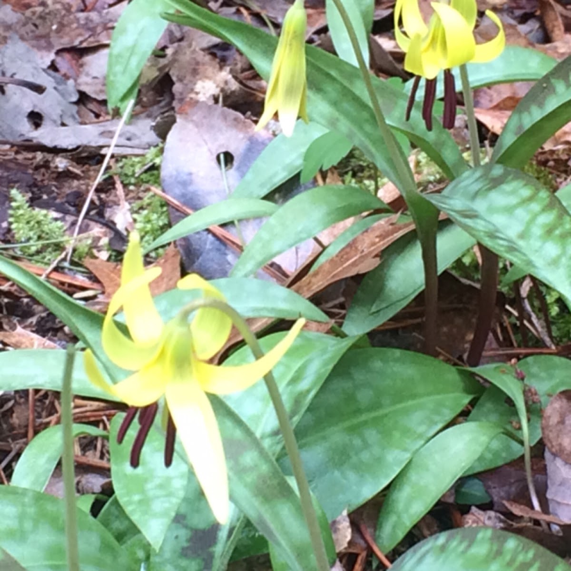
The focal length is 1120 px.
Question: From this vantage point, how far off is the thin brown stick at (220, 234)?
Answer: 17.9 in

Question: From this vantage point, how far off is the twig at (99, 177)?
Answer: 19.5 in

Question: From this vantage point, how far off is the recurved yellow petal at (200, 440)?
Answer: 9.8 in

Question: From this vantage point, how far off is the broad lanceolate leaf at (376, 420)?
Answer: 13.8 in

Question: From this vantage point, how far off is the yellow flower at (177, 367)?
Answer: 10.0 in

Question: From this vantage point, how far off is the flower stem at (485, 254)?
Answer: 14.6 in

